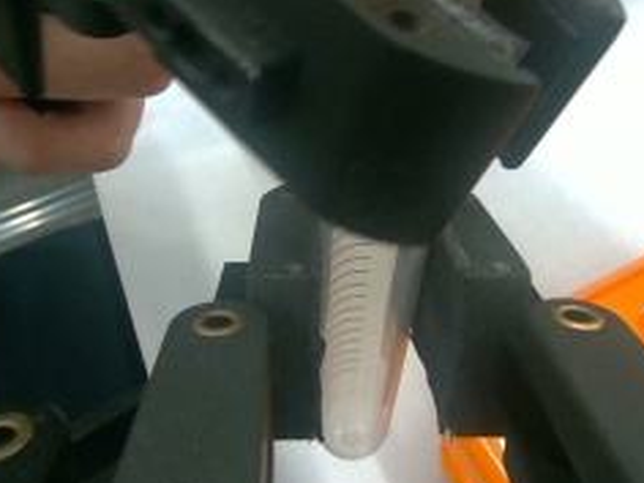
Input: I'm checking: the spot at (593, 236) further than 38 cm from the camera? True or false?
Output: false
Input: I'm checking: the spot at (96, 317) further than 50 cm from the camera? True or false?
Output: false
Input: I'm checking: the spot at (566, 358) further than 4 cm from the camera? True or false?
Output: true
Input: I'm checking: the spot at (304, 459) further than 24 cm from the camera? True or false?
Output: false
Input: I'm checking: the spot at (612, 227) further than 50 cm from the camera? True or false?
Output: false
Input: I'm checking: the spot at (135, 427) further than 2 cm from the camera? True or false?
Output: true
